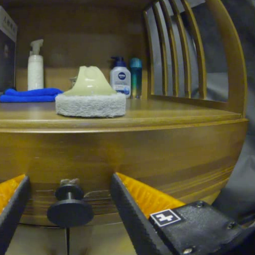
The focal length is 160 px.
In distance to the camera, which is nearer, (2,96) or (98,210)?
(98,210)

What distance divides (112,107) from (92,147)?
0.147 ft

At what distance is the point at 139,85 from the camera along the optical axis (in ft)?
1.618

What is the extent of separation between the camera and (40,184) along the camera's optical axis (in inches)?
4.98

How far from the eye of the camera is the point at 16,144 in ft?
0.361

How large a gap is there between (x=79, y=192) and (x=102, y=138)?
59mm

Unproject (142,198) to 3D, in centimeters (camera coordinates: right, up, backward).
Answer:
(1.5, -5.9, -11.1)

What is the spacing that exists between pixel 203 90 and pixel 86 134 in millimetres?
279

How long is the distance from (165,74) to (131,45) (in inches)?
6.57

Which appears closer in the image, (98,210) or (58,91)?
(98,210)

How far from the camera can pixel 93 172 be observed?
5.53 inches

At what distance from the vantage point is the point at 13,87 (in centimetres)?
35.5

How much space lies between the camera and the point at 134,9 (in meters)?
0.426

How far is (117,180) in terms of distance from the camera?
0.135 metres

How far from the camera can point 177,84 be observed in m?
0.386

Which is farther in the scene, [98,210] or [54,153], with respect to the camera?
[98,210]

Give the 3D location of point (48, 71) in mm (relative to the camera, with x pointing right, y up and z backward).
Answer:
(-218, 185, -398)
